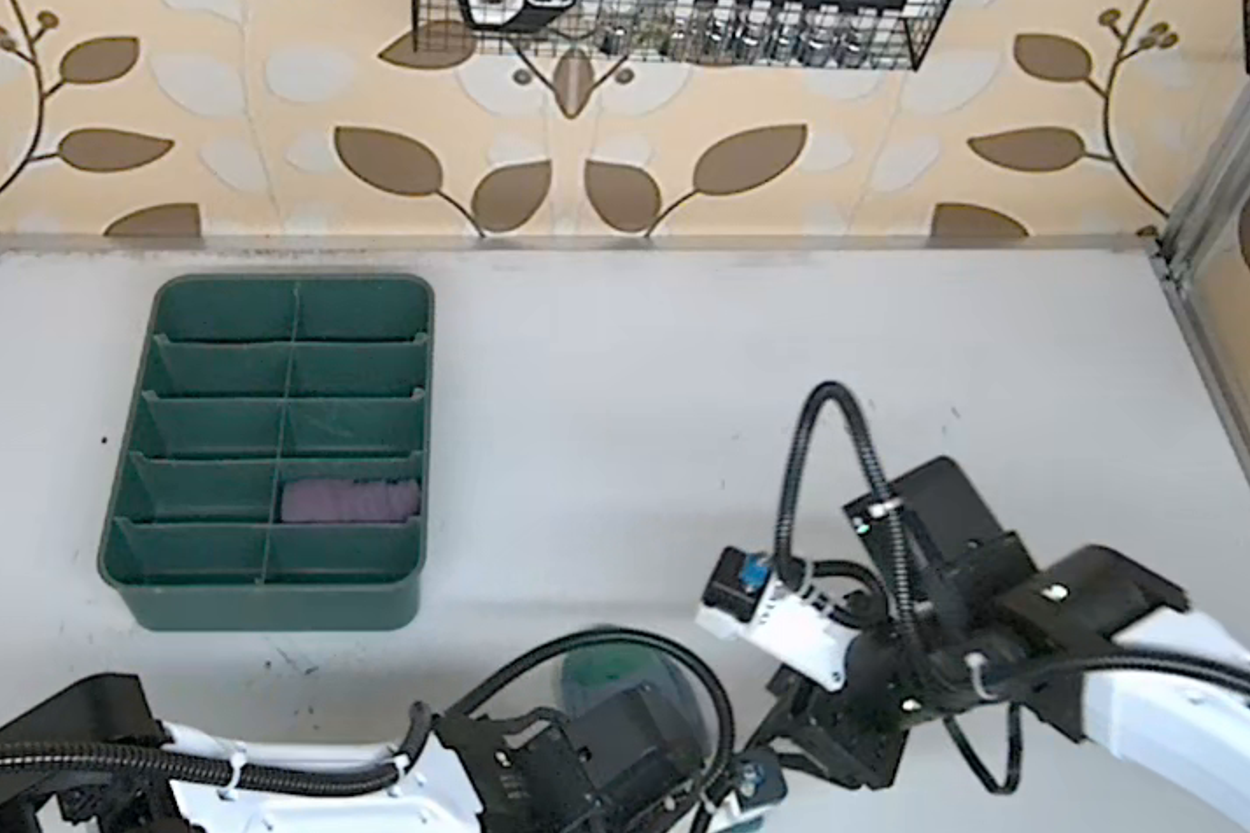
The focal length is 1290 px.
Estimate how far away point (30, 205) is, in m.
1.23
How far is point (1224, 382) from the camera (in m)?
1.18
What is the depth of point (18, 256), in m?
1.23
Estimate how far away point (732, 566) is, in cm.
72.9
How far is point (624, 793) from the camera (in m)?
0.67
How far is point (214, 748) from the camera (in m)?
0.51
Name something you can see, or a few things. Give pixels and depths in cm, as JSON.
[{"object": "green divided tray", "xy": [277, 378], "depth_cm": 104.8}, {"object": "purple sock", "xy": [312, 499], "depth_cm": 98.2}]
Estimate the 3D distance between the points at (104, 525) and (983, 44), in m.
0.81
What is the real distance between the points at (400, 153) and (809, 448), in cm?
58.8
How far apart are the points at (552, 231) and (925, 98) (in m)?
0.36
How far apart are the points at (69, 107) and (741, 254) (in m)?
0.63
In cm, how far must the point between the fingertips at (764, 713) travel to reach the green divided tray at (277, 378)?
46.6
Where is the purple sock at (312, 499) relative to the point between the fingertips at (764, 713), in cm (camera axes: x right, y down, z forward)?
-31.0, -12.1, 16.1
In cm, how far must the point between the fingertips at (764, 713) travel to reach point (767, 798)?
8.5
